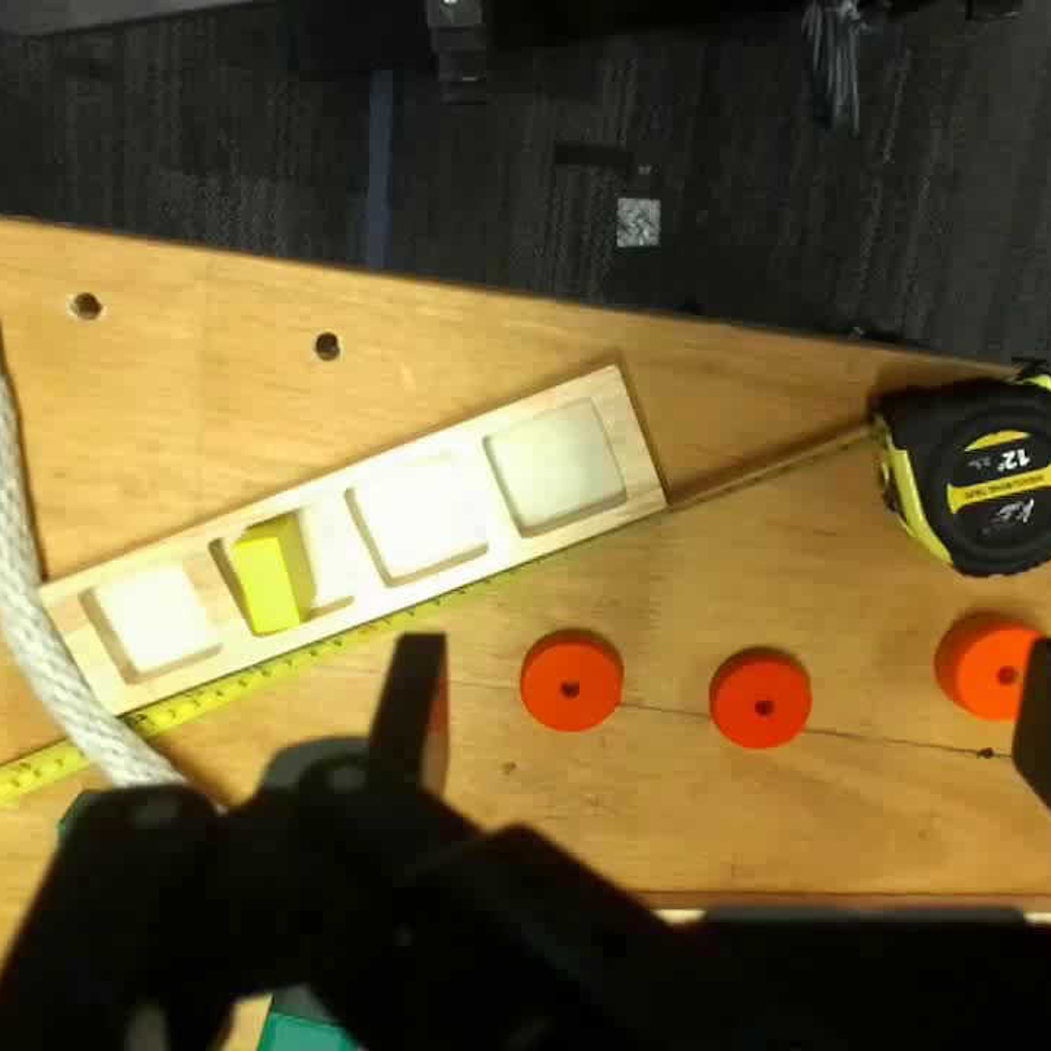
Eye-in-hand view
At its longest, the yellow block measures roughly 0.036 metres.
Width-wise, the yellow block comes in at 0.023 metres.
